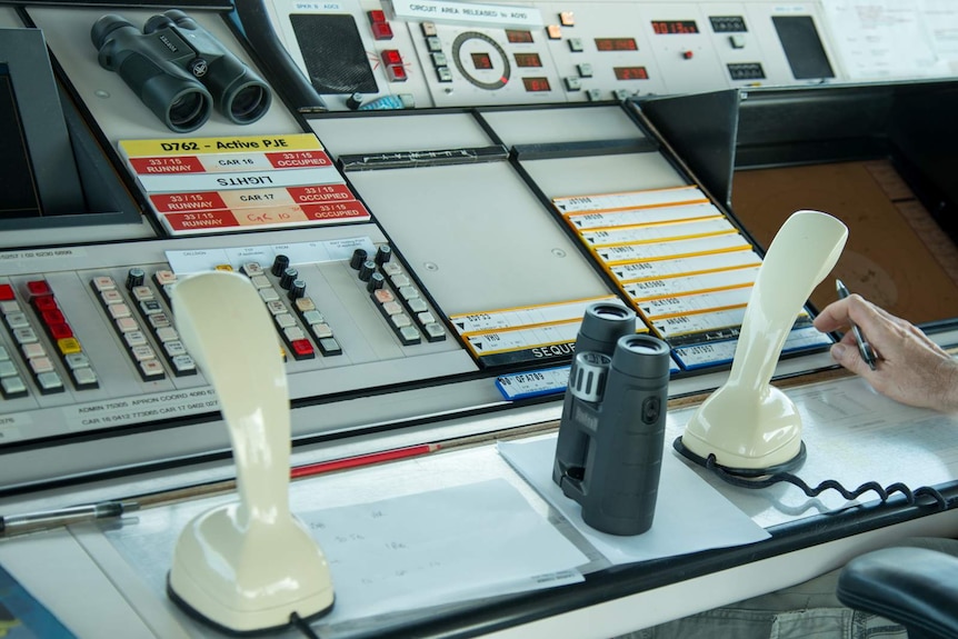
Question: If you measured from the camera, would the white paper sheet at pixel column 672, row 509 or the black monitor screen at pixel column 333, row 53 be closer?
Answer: the white paper sheet

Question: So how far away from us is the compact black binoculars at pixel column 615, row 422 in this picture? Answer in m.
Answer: around 1.010m

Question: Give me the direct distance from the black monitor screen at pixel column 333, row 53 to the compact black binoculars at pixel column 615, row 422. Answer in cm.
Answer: around 54.6cm

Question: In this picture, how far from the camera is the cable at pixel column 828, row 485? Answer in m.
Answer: around 1.100m

